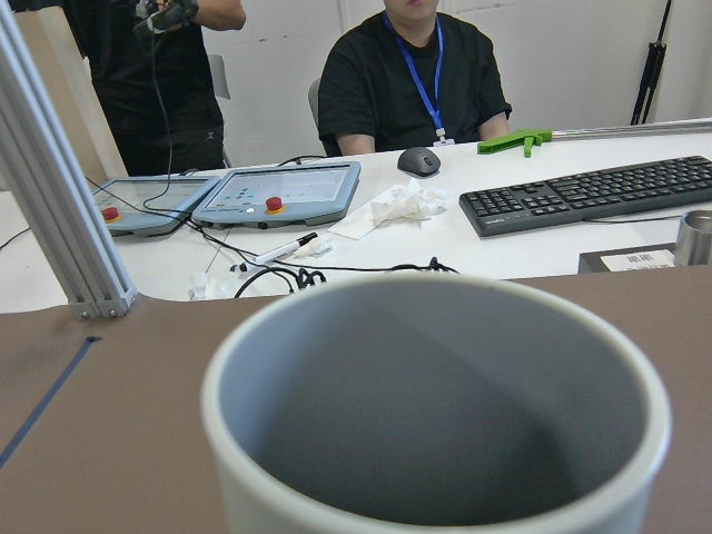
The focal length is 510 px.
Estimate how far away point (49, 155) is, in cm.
46.5
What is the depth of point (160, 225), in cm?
94.7
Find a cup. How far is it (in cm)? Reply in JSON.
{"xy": [445, 413], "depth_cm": 14.7}
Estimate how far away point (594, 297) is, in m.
0.500
